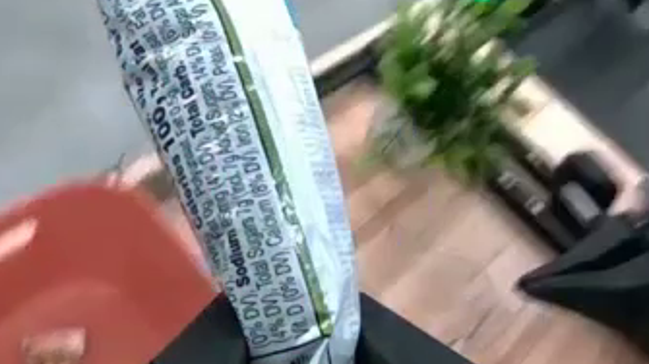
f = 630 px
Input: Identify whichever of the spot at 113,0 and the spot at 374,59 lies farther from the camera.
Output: spot at 374,59
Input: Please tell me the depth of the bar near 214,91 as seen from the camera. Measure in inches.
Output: 3.4
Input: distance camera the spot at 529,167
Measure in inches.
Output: 27.2
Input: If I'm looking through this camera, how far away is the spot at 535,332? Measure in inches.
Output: 23.4
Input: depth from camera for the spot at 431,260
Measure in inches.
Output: 23.6
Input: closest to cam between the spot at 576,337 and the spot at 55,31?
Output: spot at 576,337
